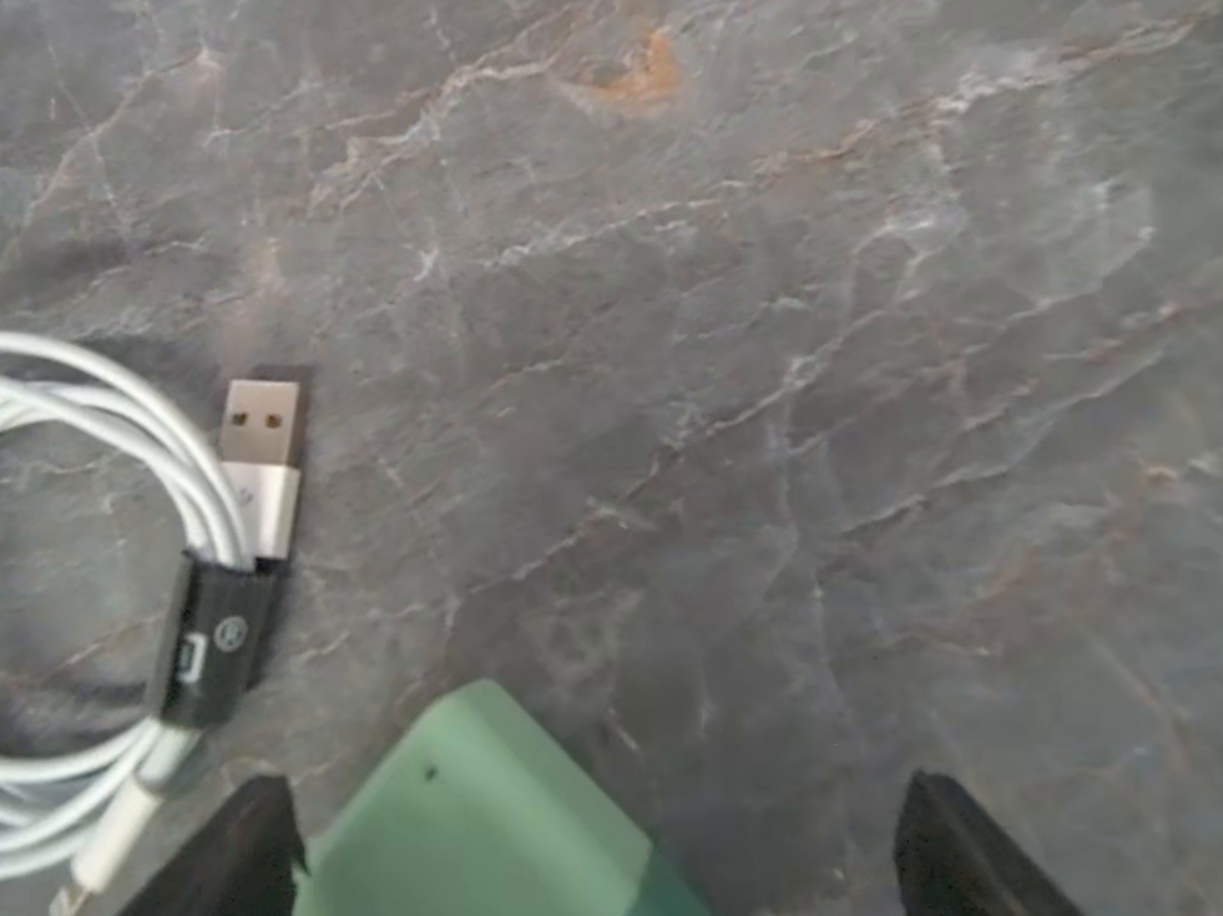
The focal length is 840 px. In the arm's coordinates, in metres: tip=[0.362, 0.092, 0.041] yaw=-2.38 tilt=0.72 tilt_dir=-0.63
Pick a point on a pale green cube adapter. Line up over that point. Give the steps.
Pale green cube adapter: at (489, 899)
Spot straight below the gripper: (603, 816)
Offset right in the image ≈ -0.013 m
Offset up in the image ≈ -0.008 m
Image right, in the arm's axes = (cos(yaw), sin(yaw)) = (cos(-2.38), sin(-2.38)) = (-0.724, -0.690)
Image up, in the arm's axes = (-sin(yaw), cos(yaw)) = (0.690, -0.724)
Move = offset right * image right + offset up * image up = -0.013 * (-0.724, -0.690) + (-0.008) * (0.690, -0.724) = (0.004, 0.015) m
Target = tip + move = (0.362, 0.092) + (0.004, 0.015) = (0.366, 0.107) m
Distance to move = sqrt(0.004^2 + 0.015^2) = 0.016 m
Lined up already (within 0.02 m)? 0.016 < 0.02, so yes
